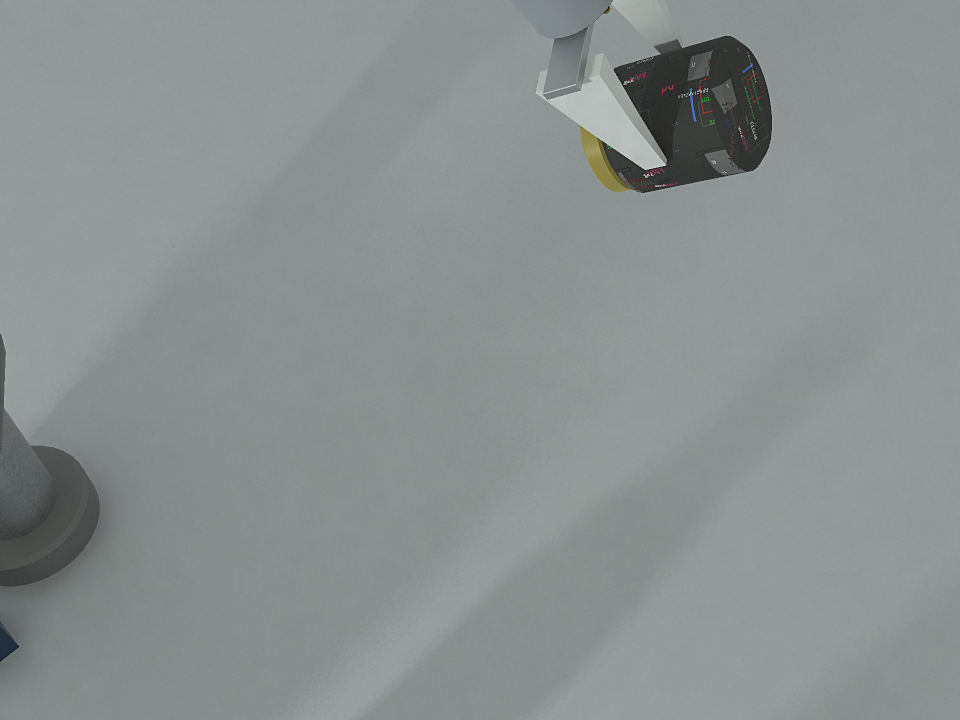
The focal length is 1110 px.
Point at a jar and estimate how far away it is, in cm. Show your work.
Pixel: (691, 117)
Opposite edges: (662, 54), (688, 183)
Apparent size = √((688 - 662)² + (183 - 54)²) = 132 px
Real size ≈ 8.3 cm
Depth = focal length × real size / apparent size = 1110 × 8.3 / 132 = 69.8 cm
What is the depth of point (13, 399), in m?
0.995
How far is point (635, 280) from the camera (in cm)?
103.9
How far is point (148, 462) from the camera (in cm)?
94.6
